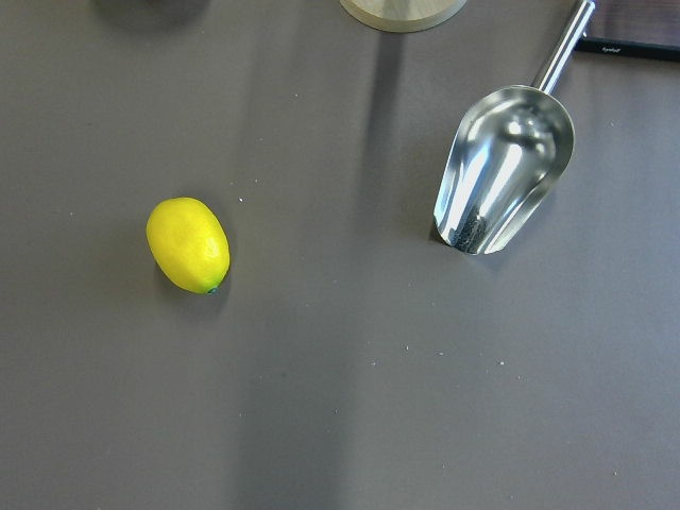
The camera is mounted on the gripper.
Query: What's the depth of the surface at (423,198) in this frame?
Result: The surface at (423,198) appears at a camera distance of 46.0 centimeters.
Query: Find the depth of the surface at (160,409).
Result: The surface at (160,409) appears at a camera distance of 43.3 centimeters.
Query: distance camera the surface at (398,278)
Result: The distance from the camera to the surface at (398,278) is 44.6 centimeters.
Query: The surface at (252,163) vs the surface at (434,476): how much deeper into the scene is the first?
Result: The front-to-back separation from the surface at (434,476) back to the surface at (252,163) is 6.7 centimeters.
